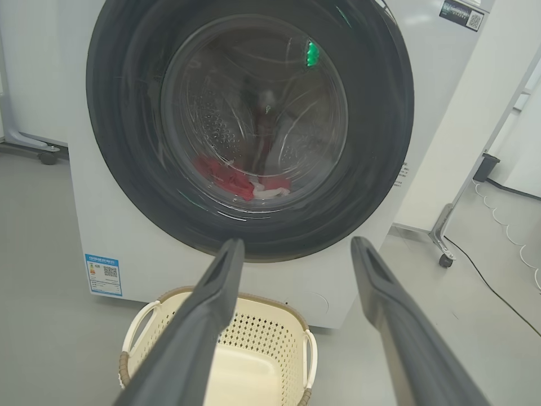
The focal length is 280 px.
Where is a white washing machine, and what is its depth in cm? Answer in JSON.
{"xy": [253, 120], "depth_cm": 45.5}
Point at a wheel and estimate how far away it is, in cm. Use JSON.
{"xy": [47, 158], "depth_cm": 97.9}
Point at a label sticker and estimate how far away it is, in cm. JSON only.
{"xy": [102, 267], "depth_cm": 53.1}
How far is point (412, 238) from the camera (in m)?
1.29
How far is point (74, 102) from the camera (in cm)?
38.6
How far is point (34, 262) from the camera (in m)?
0.62
